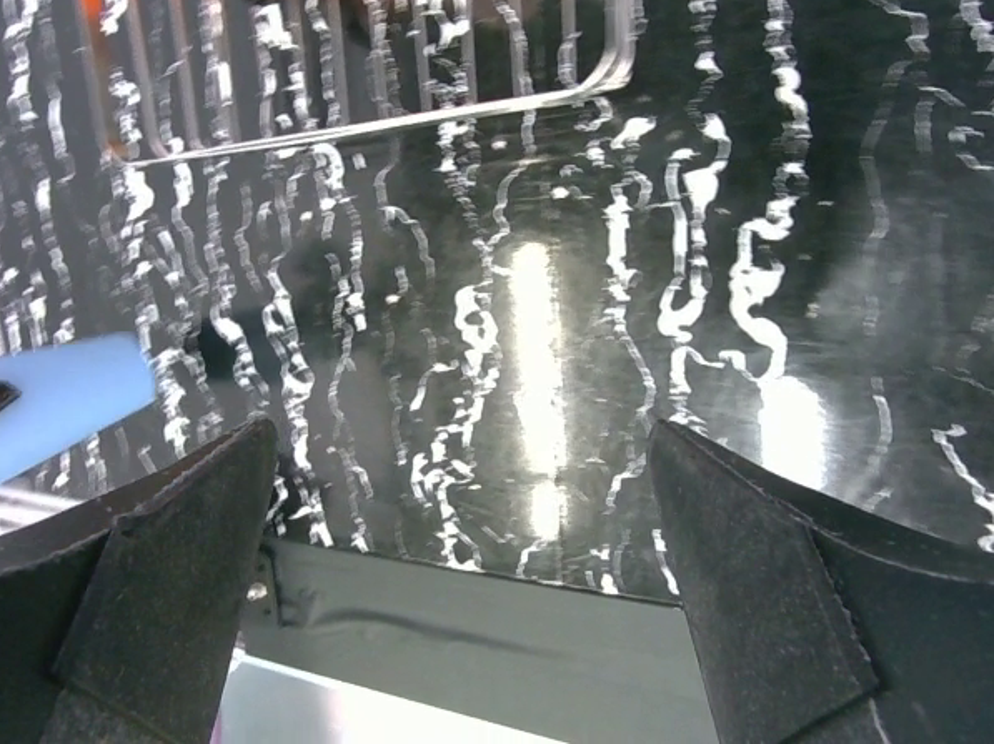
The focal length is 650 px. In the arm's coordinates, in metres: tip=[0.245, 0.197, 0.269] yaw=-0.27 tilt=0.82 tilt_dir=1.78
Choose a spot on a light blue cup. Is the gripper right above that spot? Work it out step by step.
Light blue cup: pixel (79, 386)
Spot straight below the gripper: (665, 317)
Gap right in the image: about -0.369 m
Gap up in the image: about -0.050 m
Image right, in the arm's axes = (cos(yaw), sin(yaw)) = (cos(-0.27), sin(-0.27)) = (0.964, -0.267)
Image up, in the arm's axes = (-sin(yaw), cos(yaw)) = (0.267, 0.964)
Move = gap right * image right + gap up * image up = -0.369 * (0.964, -0.267) + (-0.050) * (0.267, 0.964) = (-0.369, 0.050) m
Target = tip + move = (0.245, 0.197) + (-0.369, 0.050) = (-0.124, 0.247) m
Distance to move = sqrt((-0.369)^2 + 0.050^2) = 0.372 m
Lined up (within 0.02 m)? 0.372 >= 0.02, so no
